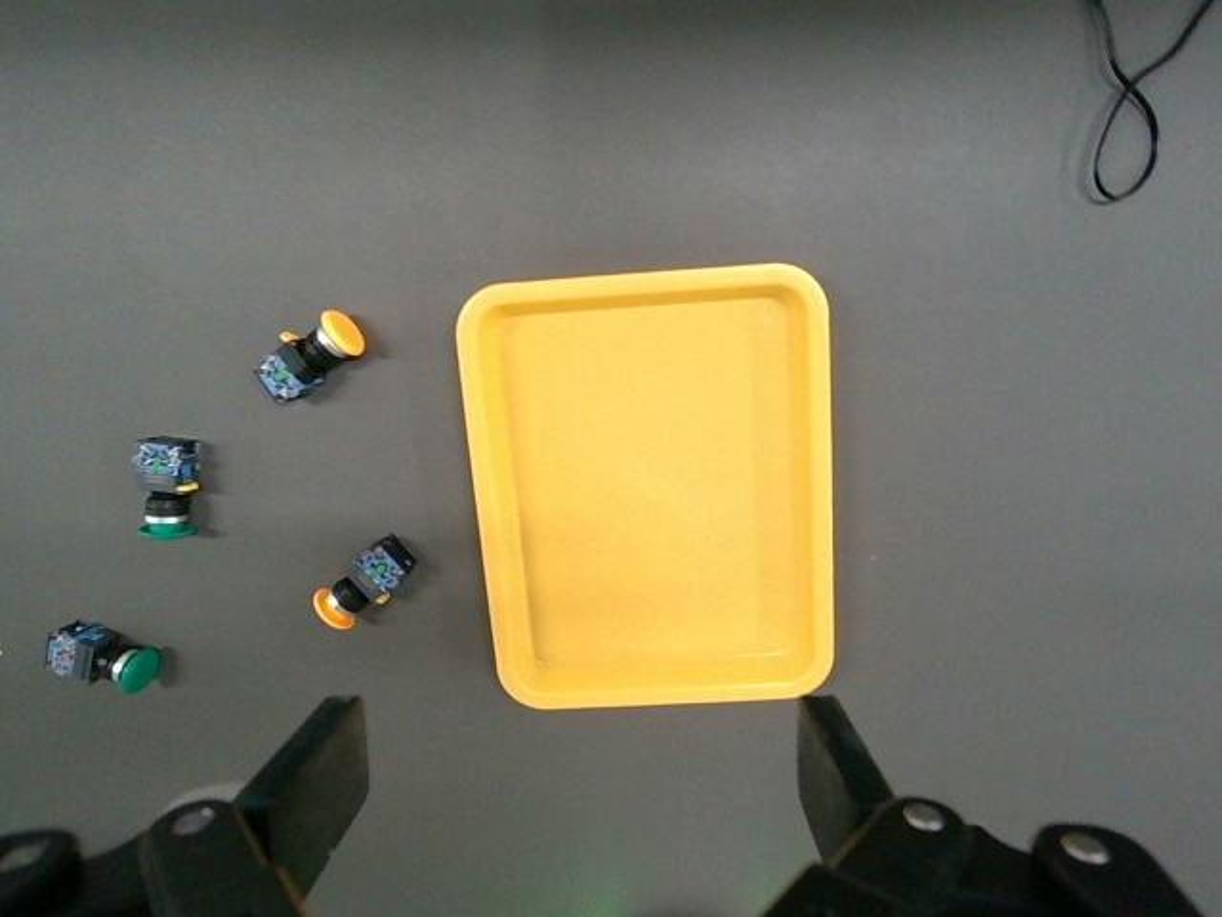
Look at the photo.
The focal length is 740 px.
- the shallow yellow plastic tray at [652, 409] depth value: 56.3 cm
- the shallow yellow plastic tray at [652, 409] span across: 26.3 cm
